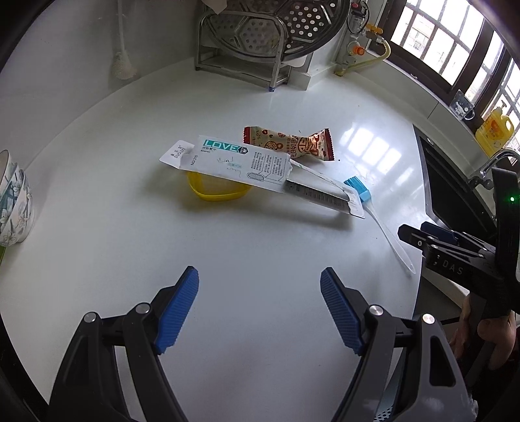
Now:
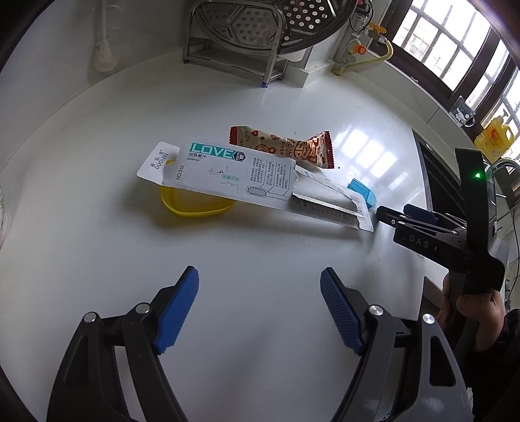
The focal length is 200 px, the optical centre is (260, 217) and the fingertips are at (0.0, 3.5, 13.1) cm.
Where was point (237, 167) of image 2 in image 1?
[241, 158]
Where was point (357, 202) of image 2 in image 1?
[349, 193]
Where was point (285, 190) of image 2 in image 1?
[280, 177]
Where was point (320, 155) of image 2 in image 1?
[321, 149]
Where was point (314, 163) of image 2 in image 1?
[316, 156]
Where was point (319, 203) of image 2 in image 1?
[310, 187]
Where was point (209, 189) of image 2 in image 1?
[216, 172]
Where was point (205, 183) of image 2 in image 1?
[214, 168]
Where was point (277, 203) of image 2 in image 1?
[273, 186]
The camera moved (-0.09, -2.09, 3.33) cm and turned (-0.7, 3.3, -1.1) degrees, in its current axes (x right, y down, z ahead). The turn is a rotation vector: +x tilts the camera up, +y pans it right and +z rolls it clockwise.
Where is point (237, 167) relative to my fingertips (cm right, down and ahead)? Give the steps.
In image 1: (241, 158)
Lens distortion: small
Without the rotation = (241, 158) rotated by (0.7, -3.3, 1.1) degrees = (230, 154)
Shift in y = 154 - 167 = -13 px
Pixels from centre = 154 - 217 = -63 px
Depth = (focal length × move down - pixels from centre × move ahead) / shift = (200 × (-2.09) - (-63) × 3.33) / (-13) = (-418 - (-209.79)) / (-13) = -208.21 / (-13) = 16.0 cm
Right of the camera ≈ -1.8 cm
Down from the camera ≈ -4.2 cm
From the fingertips = (right, down, depth) - fingertips = (-1.8, -4.2, 16.0) - (0.0, 3.5, 13.1) = (-1.8, -7.7, 2.9) cm
Is that point where the fingertips would close? no
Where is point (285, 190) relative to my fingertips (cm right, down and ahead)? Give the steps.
In image 1: (280, 177)
Lens distortion: too large to triangulate
Depth by eye ≈ 16.7 cm
Right of the camera = (x - centre x) × depth / focal length = (285 - 260) × 16.7 / 200 = 2.1 cm
Down from the camera = (y - centre y) × depth / focal length = (190 - 217) × 16.7 / 200 = -2.3 cm
From the fingertips = (right, down, depth) - fingertips = (2.1, -2.3, 16.7) - (0.0, 3.5, 13.1) = (2.1, -5.8, 3.6) cm
Is that point where the fingertips would close? no
